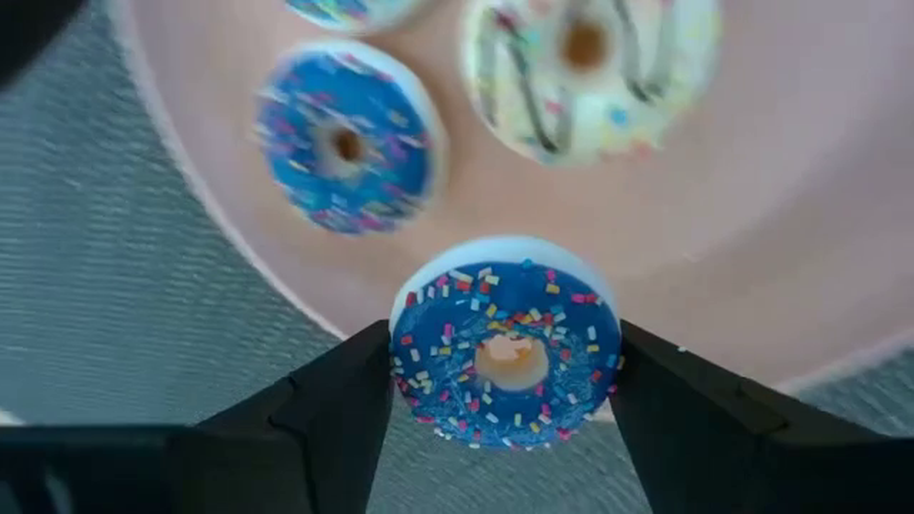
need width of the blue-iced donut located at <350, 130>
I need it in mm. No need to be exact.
The physical width of the blue-iced donut located at <350, 130> comes out to 45 mm.
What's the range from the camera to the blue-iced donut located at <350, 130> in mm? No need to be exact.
From the viewpoint of this photo, the blue-iced donut located at <350, 130> is 111 mm away.
